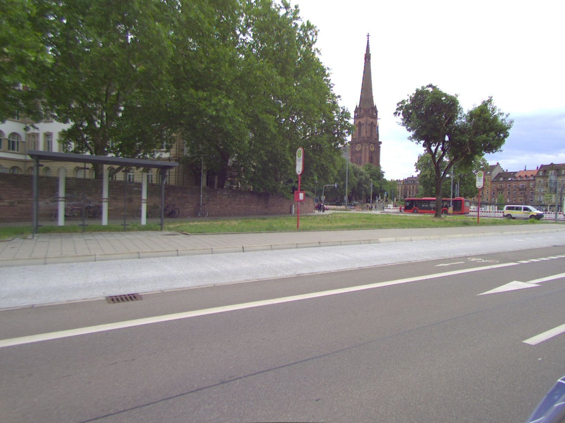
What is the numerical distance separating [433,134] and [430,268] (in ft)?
78.2

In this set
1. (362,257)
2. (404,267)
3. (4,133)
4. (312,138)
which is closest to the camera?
(404,267)

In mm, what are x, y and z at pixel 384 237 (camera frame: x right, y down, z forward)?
(4171, 1013, 14372)

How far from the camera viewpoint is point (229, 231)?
14.0 metres

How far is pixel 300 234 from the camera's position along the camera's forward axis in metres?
14.0

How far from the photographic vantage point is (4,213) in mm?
16801

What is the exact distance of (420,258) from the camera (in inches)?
424

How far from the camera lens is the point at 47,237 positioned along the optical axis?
11.0m

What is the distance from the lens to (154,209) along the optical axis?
76.0 ft

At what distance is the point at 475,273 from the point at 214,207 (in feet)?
75.2

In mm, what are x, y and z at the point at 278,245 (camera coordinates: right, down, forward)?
(-125, 1072, 11453)

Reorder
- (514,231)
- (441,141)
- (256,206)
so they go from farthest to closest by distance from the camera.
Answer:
1. (256,206)
2. (441,141)
3. (514,231)

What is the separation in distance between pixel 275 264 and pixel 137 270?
3.28 metres

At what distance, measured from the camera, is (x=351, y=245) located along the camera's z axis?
12711 millimetres

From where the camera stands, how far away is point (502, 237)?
694 inches

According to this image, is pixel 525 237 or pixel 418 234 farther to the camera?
pixel 525 237

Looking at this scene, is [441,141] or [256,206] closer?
[441,141]

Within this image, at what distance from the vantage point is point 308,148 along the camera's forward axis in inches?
1639

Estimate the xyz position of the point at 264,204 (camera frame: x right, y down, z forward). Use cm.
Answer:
(-185, -70, 3596)

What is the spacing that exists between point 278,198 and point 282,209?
5.66ft

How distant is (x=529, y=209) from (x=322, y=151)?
32.6 m

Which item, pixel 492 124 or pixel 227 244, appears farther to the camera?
pixel 492 124

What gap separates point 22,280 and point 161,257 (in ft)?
10.2
